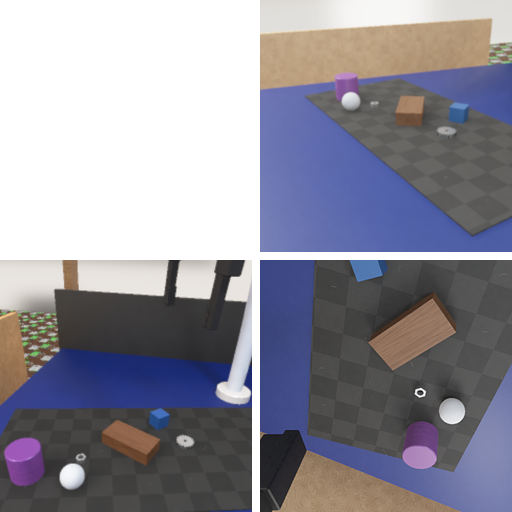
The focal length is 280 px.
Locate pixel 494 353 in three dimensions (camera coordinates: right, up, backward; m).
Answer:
(0.151, 0.046, -0.380)

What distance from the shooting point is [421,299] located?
1.178 feet

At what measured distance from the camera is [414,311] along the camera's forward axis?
0.342 metres

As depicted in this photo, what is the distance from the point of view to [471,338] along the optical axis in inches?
14.74

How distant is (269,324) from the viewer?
1.418 ft

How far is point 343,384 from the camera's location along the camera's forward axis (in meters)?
0.466

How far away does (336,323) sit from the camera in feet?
1.330

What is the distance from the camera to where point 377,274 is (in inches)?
12.74

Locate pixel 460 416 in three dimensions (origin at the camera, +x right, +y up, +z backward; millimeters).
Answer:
(112, -45, -411)

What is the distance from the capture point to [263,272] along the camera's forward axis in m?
0.389

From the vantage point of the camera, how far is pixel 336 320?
403 millimetres
